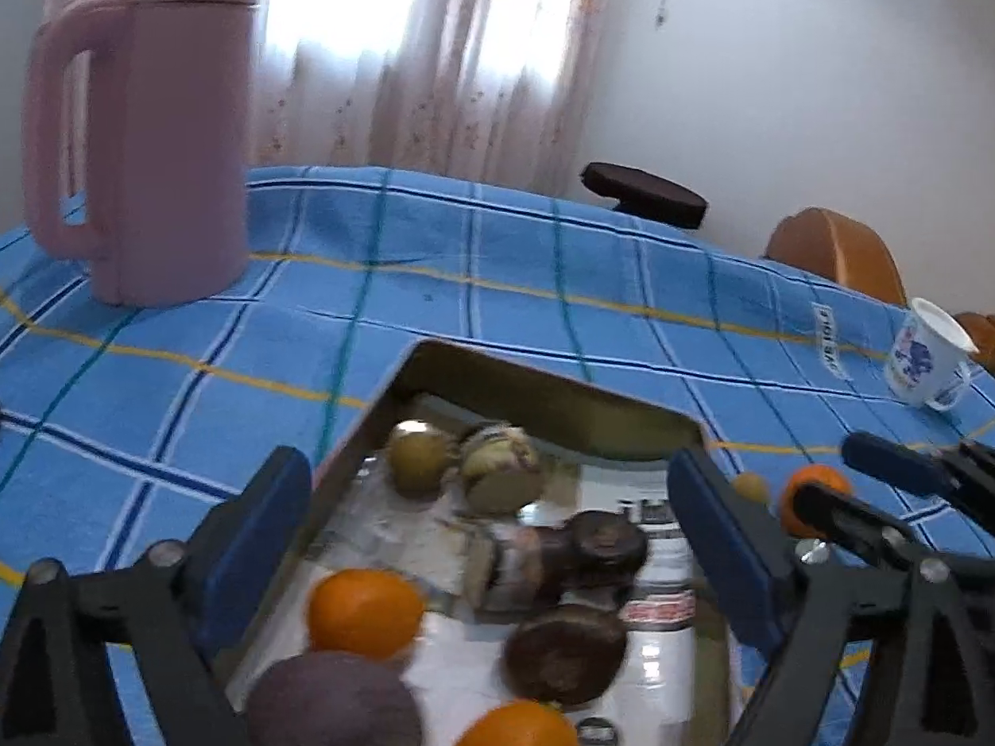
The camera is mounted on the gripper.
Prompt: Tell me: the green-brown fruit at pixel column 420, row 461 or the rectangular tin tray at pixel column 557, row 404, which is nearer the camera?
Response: green-brown fruit

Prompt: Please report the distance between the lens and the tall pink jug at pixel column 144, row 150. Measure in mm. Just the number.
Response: 233

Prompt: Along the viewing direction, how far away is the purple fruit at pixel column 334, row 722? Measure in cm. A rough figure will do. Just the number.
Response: 8

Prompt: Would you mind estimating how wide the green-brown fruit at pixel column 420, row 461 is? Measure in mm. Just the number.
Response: 29

